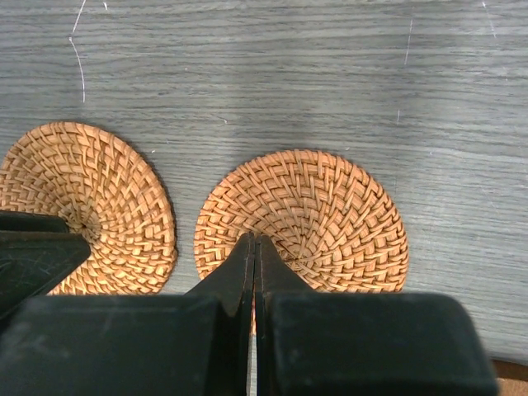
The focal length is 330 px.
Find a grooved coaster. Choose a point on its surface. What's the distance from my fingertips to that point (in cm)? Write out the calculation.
Where the fingertips would meet: pixel (254, 240), depth: about 14.9 cm
Grooved coaster: pixel (332, 223), depth: about 14.1 cm
Forward = object depth - fingertip depth = 14.1 - 14.9 = -0.8 cm
Right of the fingertips: about 3.4 cm
Down from the fingertips: about -0.9 cm
Straight-line distance = sqrt(forward^2 + right^2 + down^2) = sqrt((-0.8)^2 + 3.4^2 + (-0.9)^2) = 3.6 cm
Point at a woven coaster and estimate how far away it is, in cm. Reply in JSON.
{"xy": [70, 171], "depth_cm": 16.1}
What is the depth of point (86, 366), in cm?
2.9
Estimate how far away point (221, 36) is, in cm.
13.7
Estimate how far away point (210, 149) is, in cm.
15.0
